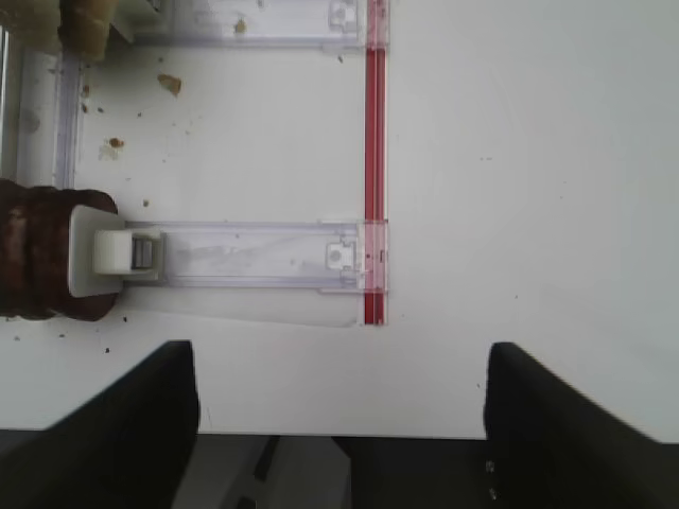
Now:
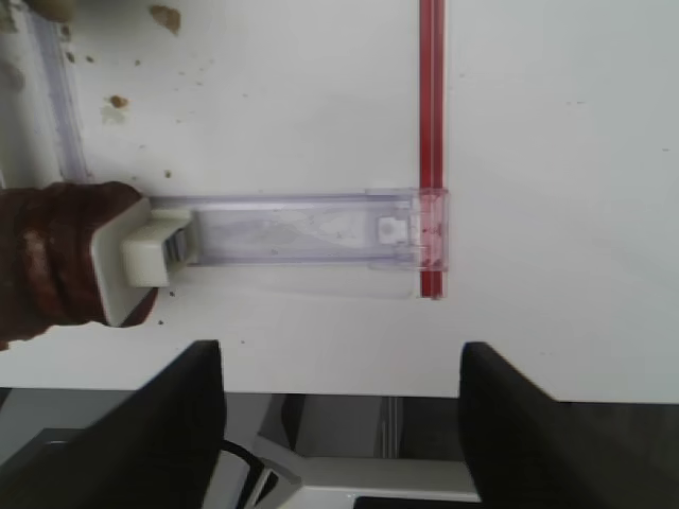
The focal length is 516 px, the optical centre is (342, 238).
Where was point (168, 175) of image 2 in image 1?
[145, 204]
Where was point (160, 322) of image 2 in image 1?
[107, 350]
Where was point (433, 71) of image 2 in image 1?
[372, 127]
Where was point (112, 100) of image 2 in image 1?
[111, 141]
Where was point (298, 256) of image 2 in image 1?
[253, 280]
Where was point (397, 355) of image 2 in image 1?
[342, 388]
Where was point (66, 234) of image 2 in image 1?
[49, 213]
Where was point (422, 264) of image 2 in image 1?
[366, 288]
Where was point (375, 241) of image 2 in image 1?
[324, 266]
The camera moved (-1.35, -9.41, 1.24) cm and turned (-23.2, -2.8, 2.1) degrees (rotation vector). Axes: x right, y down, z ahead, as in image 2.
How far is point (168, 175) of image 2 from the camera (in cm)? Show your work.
Match in image 1: (145, 204)
Lens distortion: small
Corrected for the turn = (145, 204) rotated by (23.2, 2.8, -2.1) degrees = (148, -14)
Shift in y = -14 − 175 = -189 px
Pixels from centre = -14 − 238 = -252 px
Depth = (focal length × move down − pixels from centre × move ahead) ÷ shift = (516 × (-9.41) − (-252) × 1.24) ÷ (-189) = (-4855.56 − (-312.48)) ÷ (-189) = -4543.08 ÷ (-189) = 24.0 cm
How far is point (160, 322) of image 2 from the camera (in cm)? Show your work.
Match in image 1: (107, 350)
Lens distortion: small
Corrected for the turn = (107, 350) rotated by (23.2, 2.8, -2.1) degrees = (139, 146)
Shift in y = 146 − 322 = -176 px
Pixels from centre = 146 − 238 = -92 px
Depth = (focal length × move down − pixels from centre × move ahead) ÷ shift = (516 × (-9.41) − (-92) × 1.24) ÷ (-176) = (-4855.56 − (-114.08)) ÷ (-176) = -4741.48 ÷ (-176) = 26.9 cm
